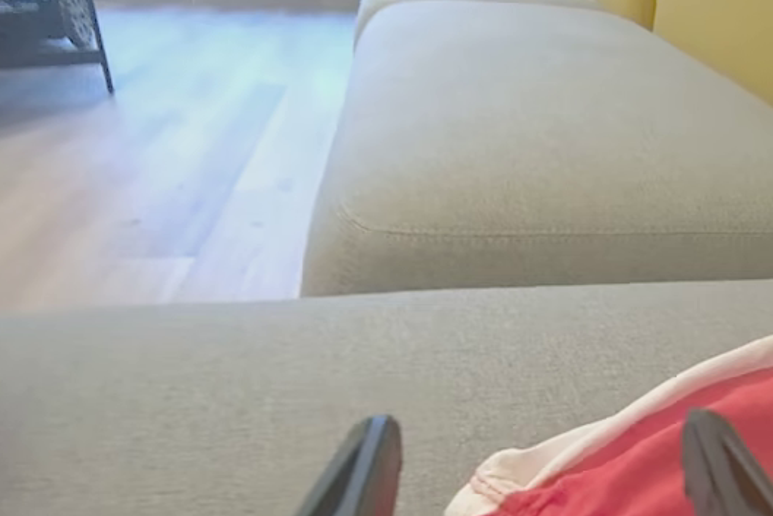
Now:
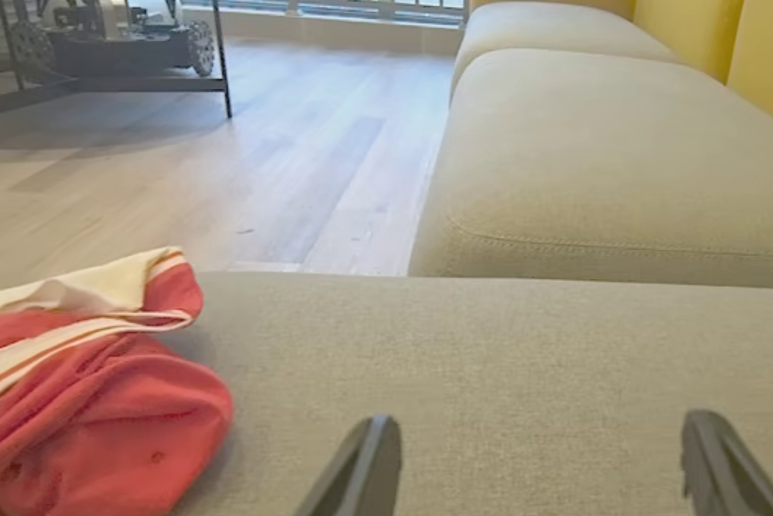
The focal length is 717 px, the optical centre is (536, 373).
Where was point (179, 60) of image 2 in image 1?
[51, 31]
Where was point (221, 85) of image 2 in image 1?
[99, 56]
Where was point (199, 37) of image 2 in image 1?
[72, 4]
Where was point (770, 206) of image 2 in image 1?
[719, 174]
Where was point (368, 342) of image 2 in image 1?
[209, 422]
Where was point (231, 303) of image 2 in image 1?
[24, 370]
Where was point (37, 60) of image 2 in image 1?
out of view
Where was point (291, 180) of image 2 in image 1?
[182, 160]
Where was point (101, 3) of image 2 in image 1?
out of view
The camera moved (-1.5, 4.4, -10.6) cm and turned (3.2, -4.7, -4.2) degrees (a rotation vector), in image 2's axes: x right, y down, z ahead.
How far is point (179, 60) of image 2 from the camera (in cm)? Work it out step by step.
Match in image 1: (51, 31)
Lens distortion: too large to triangulate
Depth by eye: about 256.1 cm
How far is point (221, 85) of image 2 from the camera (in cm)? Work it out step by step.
Match in image 1: (99, 56)
Lens distortion: too large to triangulate
Depth by eye: about 225.8 cm
